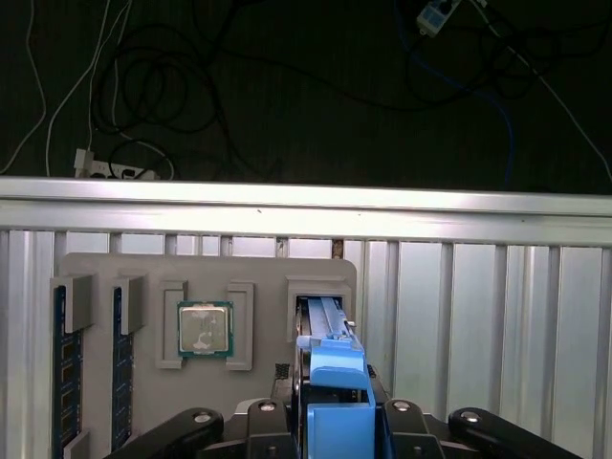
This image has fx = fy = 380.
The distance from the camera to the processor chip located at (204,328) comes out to 25.1 cm.
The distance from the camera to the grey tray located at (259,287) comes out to 26.2 cm.
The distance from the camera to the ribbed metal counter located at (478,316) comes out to 27.5 cm.
